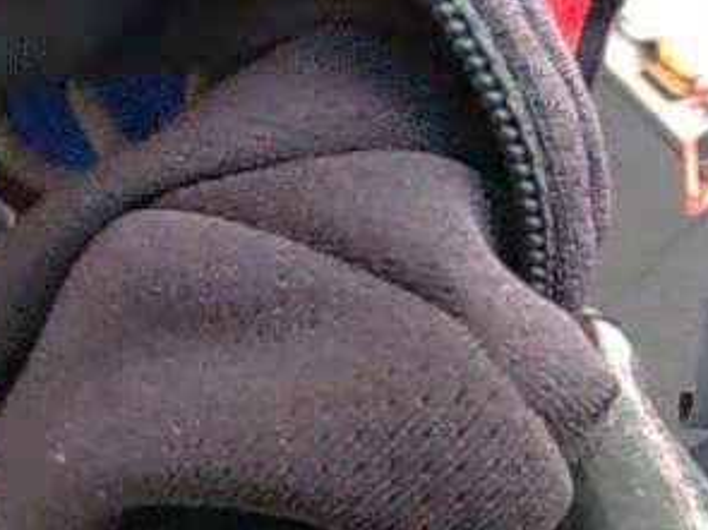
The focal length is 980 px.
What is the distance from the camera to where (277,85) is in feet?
0.23

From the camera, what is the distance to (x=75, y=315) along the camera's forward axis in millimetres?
62

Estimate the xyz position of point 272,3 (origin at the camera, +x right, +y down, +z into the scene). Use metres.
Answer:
(-0.007, -0.020, 0.077)

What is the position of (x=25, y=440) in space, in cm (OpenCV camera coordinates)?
(-2.2, 1.2, 6.3)

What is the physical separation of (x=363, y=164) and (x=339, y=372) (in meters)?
0.01

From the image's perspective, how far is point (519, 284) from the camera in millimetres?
64

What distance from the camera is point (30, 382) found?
65 millimetres

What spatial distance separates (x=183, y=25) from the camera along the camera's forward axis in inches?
3.36

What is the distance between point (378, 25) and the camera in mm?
73

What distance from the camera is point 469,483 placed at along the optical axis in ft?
0.18

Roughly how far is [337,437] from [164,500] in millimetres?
12

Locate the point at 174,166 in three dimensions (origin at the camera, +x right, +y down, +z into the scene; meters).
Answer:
(-0.013, -0.007, 0.067)

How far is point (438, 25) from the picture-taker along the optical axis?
69mm

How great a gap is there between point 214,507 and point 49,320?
1.8 cm

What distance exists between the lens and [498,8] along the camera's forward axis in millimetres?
67
